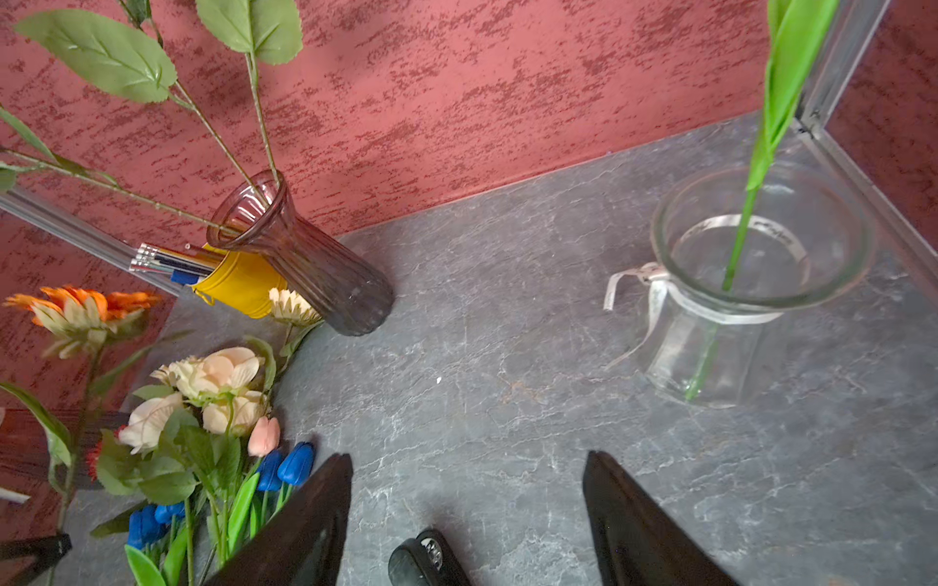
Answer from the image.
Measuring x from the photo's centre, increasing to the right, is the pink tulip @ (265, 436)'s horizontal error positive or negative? negative
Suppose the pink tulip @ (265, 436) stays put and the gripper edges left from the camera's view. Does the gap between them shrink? yes
